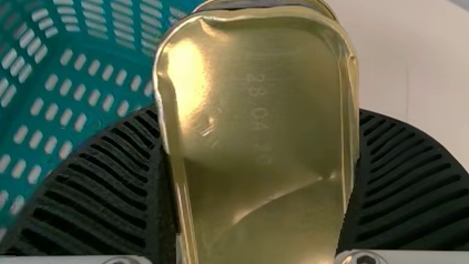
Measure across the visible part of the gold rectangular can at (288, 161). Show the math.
Actual size ≈ 4.5 cm
Edges: (172, 171), (357, 156)
Apparent size = sqrt((357 - 172)^2 + (171 - 156)^2) = 186 px
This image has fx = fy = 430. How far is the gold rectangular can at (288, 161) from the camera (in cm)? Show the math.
Distance = focal length * actual size / apparent size = 430 * 4.5 / 186 = 10.4 cm
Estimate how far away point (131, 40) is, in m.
0.53
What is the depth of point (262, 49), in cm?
9.9
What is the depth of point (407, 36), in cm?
41.8
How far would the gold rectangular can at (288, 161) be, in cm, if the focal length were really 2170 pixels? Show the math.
Distance = focal length * actual size / apparent size = 2170 * 4.5 / 186 = 52.5 cm
